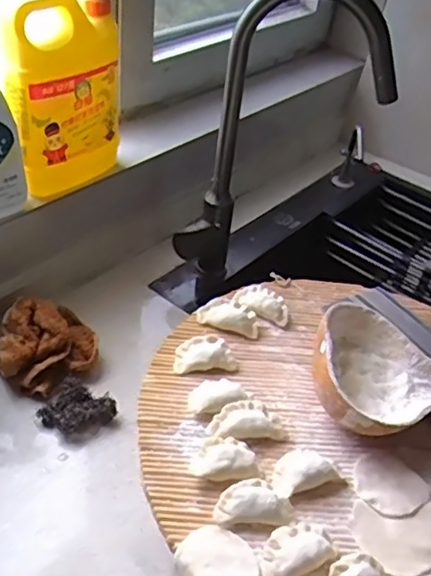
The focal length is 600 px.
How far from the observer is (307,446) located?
528 millimetres

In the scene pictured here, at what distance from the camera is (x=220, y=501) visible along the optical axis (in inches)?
18.25

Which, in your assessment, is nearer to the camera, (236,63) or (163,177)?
(236,63)

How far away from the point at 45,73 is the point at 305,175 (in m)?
0.777

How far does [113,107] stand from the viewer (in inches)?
30.07

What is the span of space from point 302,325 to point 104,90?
0.376 meters

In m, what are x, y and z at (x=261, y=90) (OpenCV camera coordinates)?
(0.100, -0.432, 1.308)

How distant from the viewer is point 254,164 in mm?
1383

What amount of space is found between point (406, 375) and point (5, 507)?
40.7 cm

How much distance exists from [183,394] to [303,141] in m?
0.859

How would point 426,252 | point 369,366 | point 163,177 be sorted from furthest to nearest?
point 426,252 → point 163,177 → point 369,366

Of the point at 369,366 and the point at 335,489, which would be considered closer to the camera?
the point at 335,489

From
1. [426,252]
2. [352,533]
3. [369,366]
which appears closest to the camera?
[352,533]

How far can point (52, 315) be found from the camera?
0.695 m

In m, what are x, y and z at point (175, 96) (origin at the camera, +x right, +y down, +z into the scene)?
(-0.068, -0.326, 1.014)

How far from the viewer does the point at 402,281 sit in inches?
41.60

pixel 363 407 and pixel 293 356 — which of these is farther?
pixel 293 356

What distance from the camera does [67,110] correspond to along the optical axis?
2.280ft

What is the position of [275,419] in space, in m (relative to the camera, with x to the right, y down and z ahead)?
(0.053, 0.117, 0.536)

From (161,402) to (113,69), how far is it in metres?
0.424

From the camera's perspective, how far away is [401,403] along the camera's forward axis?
550 mm

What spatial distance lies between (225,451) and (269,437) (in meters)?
0.054

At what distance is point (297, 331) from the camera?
643mm
